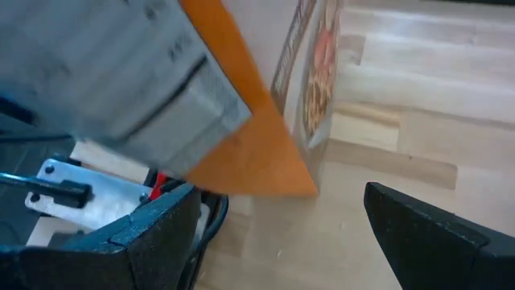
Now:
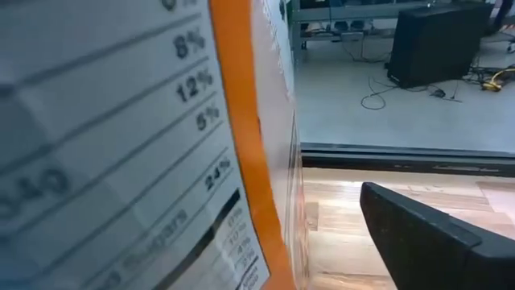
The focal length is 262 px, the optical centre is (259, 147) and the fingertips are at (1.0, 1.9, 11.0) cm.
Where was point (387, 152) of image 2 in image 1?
out of view
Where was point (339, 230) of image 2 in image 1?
[384, 66]
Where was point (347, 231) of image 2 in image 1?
[393, 67]
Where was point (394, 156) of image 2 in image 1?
out of view
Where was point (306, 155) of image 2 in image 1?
out of view
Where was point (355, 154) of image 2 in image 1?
out of view
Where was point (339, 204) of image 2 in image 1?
[391, 39]
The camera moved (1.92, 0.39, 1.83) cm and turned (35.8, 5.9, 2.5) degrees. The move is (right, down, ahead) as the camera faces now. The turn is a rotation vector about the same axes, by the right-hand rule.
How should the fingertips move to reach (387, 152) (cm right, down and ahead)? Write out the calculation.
In image 1: out of view, so can't triangulate
Depth by eye ≈ 32.8 cm
Right of the camera = (x - centre x) * depth / focal length = (387 - 259) * 32.8 / 262 = 16.0 cm
Down from the camera = (y - centre y) * depth / focal length = (152 - 147) * 32.8 / 262 = 0.6 cm
Offset = (right, down, depth) - fingertips = (16.0, 0.6, 32.8) - (1.0, 1.9, 11.0) = (15.0, -1.3, 21.8) cm
Would closing now pinch that exact spot? no
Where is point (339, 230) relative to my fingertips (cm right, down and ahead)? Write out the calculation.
In image 1: (384, 66)
Lens distortion: small
With the camera's turn undone = (384, 66) rotated by (-35.8, -5.9, -2.5) degrees = (352, 230)
Disparity in x = 352 - 339 = 13 px
Pixels from centre = 352 - 259 = 93 px
Depth = (focal length * move right - pixels from centre * move ahead) / disparity = (262 * 1.92 - 93 * 1.83) / 13 = (503.04 - 170.19) / 13 = 332.85 / 13 = 25.6 cm
Right of the camera = (x - centre x) * depth / focal length = (339 - 259) * 25.6 / 262 = 7.8 cm
Down from the camera = (y - centre y) * depth / focal length = (230 - 147) * 25.6 / 262 = 8.1 cm
Offset = (right, down, depth) - fingertips = (7.8, 8.1, 25.6) - (1.0, 1.9, 11.0) = (6.8, 6.2, 14.6) cm
Would closing now pinch that exact spot? no
